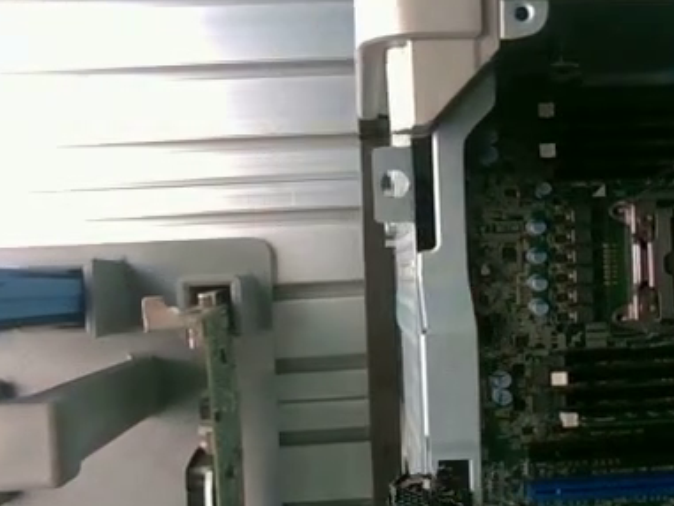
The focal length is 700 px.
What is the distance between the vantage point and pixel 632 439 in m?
0.349

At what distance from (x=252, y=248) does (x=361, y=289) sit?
0.062m

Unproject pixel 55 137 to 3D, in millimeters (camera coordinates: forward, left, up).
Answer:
(387, 149, 61)

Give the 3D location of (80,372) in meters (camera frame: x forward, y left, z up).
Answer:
(0.376, 0.135, -0.064)

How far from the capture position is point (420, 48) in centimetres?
21.2

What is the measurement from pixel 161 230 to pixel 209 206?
0.029 meters

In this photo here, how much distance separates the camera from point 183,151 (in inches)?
15.10

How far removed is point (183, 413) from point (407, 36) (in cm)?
24.4

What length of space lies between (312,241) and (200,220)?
6.0 centimetres

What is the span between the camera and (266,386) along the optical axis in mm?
374

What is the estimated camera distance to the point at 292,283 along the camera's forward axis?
0.379 metres

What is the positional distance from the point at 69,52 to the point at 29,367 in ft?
0.552

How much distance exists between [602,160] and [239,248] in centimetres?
19.5

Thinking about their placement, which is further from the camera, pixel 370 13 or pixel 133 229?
pixel 133 229

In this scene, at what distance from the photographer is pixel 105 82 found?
38.6cm

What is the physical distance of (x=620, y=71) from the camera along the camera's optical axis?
33.5 centimetres

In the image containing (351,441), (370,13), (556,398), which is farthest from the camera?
(351,441)

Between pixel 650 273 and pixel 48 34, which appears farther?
pixel 48 34

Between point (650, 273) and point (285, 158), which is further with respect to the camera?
point (285, 158)

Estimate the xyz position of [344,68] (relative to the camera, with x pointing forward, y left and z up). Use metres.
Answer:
(0.381, -0.004, 0.099)

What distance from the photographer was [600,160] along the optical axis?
353 mm

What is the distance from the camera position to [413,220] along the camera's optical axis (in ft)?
0.735

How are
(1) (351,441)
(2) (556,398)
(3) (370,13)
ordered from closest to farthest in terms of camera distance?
1. (3) (370,13)
2. (2) (556,398)
3. (1) (351,441)
